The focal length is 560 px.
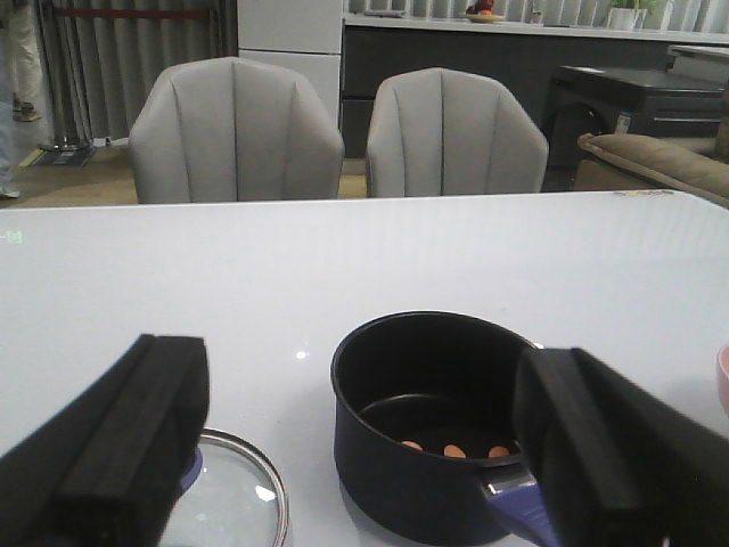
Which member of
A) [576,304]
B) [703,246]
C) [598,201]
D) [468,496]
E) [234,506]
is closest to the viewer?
[468,496]

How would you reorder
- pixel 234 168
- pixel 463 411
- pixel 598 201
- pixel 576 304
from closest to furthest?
pixel 463 411, pixel 576 304, pixel 598 201, pixel 234 168

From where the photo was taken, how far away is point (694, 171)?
5.039 ft

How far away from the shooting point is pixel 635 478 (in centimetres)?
7.7

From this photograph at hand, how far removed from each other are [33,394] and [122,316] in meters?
0.130

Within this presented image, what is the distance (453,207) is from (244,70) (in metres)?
0.665

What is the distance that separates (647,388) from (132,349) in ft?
1.803

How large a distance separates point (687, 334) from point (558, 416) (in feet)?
2.100

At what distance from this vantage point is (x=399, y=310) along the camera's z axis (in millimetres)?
643

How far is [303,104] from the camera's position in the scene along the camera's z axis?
1.307 metres

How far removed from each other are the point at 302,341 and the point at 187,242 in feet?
0.948

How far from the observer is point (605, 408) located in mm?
87

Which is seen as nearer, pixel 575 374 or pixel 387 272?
pixel 575 374

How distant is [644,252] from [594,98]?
55.96 inches

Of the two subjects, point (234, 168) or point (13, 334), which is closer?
point (13, 334)

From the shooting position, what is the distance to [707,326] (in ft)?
2.132

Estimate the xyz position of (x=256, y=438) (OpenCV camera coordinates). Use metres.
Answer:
(-0.087, 0.152, 0.448)

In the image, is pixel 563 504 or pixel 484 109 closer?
pixel 563 504

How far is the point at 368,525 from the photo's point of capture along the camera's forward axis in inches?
15.05

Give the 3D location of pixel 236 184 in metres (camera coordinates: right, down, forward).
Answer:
(-0.313, -0.155, 1.355)

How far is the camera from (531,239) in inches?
33.55

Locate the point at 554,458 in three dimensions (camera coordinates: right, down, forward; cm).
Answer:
(3.0, 3.3, 8.9)

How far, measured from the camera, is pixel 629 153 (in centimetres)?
170.7
